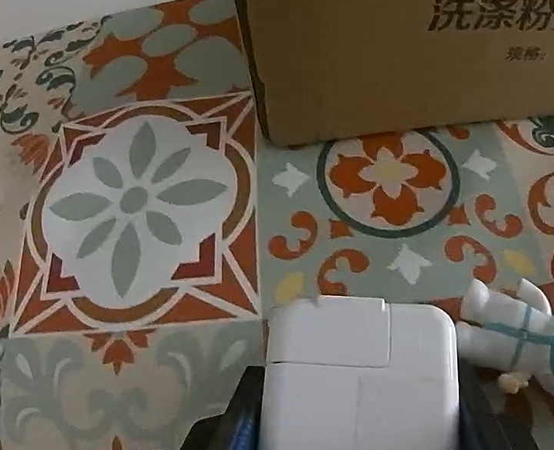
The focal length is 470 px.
1. Looking at this photo, what's the depth of the spot at (125, 383)? [centimeters] Format: JSON
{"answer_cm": 13.2}
2. Next: the spot at (430, 413) or the spot at (61, 400), which is closer to the camera? Format: JSON
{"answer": "spot at (430, 413)"}
3. closer to camera: the spot at (157, 78) or the spot at (463, 152)? Format: JSON
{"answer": "spot at (463, 152)"}
4. How much distance lies between the spot at (463, 152) and the spot at (61, 400), point to point? [centimeters] Format: JSON
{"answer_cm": 16.4}
5. Let me know the depth of the spot at (84, 321). [centimeters] Format: JSON
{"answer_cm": 14.5}
6. How far apart, point to point, are the spot at (191, 367) and the spot at (430, 413)? [centimeters] Format: JSON
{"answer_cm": 7.2}
7. Find the distance between the spot at (191, 367) and the camera. [centimeters] Format: JSON
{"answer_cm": 13.3}
